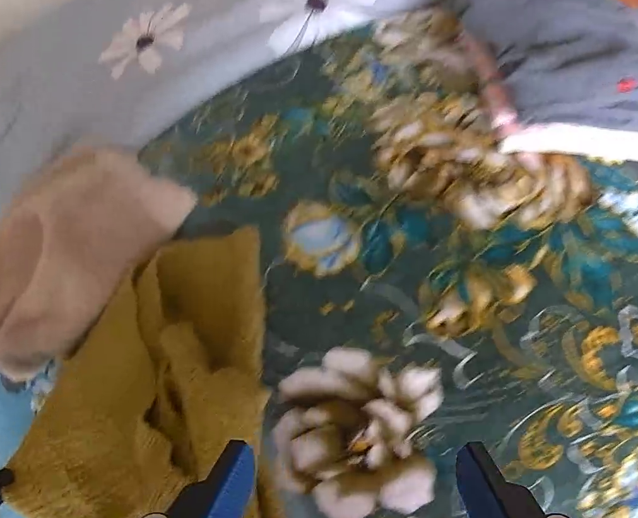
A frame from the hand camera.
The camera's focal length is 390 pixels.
From the camera's point of view, how much farther is pixel (289,116) than pixel (430,213)?
1. 22.3 cm
2. 14.4 cm
3. 9.3 cm
3
By what amount is pixel (110,173) deeper than pixel (269,319)?
1. 4.7 cm
2. 9.0 cm
3. 1.3 cm
4. 2.5 cm
2
Camera-to-pixel (197,52) range?
1. 73.2 cm
2. 22.5 cm
3. 49.4 cm
4. 33.3 cm
3
Depth estimate for pixel (498,462), please.
1. 27.2 cm
2. 15.0 cm
3. 49.1 cm
1
Estimate how far from the lens pixel (534,244) is.
1. 15.6 cm
2. 32.3 cm
2
